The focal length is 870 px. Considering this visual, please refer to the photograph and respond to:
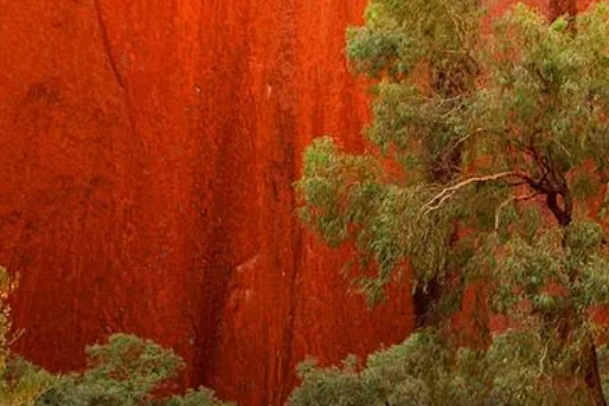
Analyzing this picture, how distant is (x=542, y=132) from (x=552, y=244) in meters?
2.19

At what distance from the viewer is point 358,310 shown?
33.6 meters

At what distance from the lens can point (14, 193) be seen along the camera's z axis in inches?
1216

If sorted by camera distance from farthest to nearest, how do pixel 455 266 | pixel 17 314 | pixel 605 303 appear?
1. pixel 17 314
2. pixel 455 266
3. pixel 605 303

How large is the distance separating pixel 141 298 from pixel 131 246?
1897 millimetres

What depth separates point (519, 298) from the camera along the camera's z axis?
12.5m

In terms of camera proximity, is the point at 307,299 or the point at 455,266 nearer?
the point at 455,266

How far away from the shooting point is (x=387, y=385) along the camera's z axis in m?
24.0

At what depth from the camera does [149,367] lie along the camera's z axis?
88.2 ft

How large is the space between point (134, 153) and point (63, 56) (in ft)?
13.7

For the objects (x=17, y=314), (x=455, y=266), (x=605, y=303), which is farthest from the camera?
(x=17, y=314)

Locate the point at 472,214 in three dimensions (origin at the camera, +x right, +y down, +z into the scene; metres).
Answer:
(2.84, 0.20, 14.49)

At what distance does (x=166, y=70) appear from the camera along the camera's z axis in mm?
34798

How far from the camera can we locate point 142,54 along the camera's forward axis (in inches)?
1358

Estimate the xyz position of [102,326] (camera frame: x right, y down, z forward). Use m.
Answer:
(-6.92, 4.27, 31.34)

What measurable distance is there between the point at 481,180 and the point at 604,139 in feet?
6.91

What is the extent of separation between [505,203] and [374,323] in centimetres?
2027

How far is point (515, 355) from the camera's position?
12484 millimetres

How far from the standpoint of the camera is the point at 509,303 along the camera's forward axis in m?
12.4

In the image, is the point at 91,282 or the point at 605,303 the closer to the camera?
the point at 605,303

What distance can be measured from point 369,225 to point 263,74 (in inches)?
893

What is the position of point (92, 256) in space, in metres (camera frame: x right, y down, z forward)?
(-7.33, 1.88, 31.72)

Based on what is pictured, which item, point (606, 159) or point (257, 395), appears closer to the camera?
point (606, 159)
